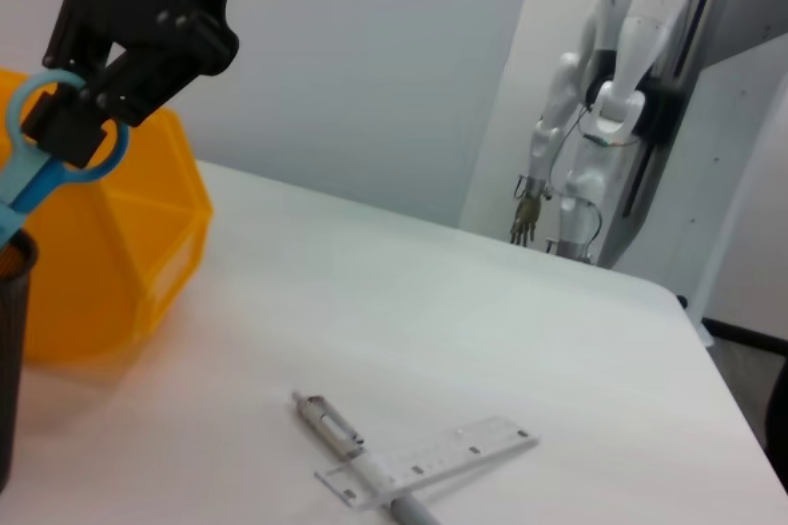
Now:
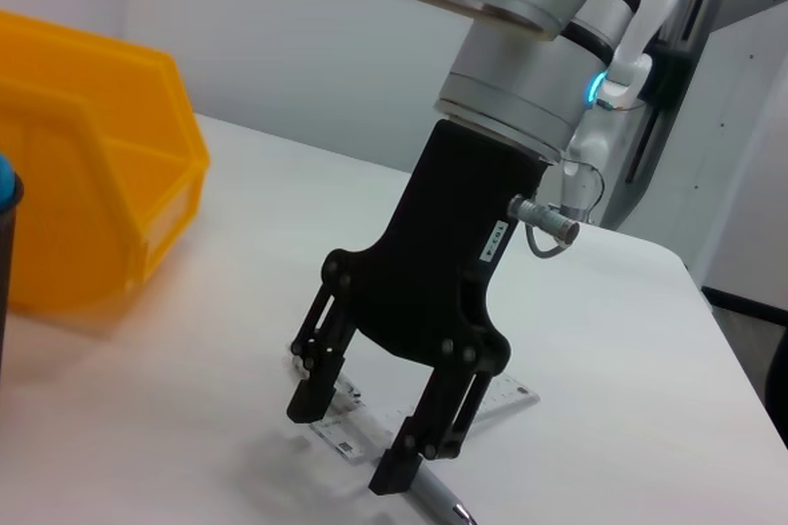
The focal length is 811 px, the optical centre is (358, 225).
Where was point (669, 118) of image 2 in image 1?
[664, 152]
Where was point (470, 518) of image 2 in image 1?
out of view
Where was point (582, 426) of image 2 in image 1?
[581, 469]
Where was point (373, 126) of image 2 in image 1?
[371, 169]
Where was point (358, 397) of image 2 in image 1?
[361, 444]
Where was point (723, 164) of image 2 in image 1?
[718, 198]
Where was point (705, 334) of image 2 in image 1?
[701, 373]
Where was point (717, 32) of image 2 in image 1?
[708, 69]
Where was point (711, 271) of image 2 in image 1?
[710, 303]
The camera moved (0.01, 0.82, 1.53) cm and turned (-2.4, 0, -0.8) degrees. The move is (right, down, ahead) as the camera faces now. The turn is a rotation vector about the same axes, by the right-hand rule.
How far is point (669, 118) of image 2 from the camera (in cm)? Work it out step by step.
Same point in image 1: (664, 152)
Lens distortion: small
With the camera's turn undone = (664, 152) rotated by (2.4, 0, 0.8) degrees = (667, 122)
Disparity in y = 122 - 118 = 4 px, too small to triangulate
Depth ≈ 196.4 cm
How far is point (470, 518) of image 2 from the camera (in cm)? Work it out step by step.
Same point in image 1: out of view, so can't triangulate
Depth ≈ 34.4 cm
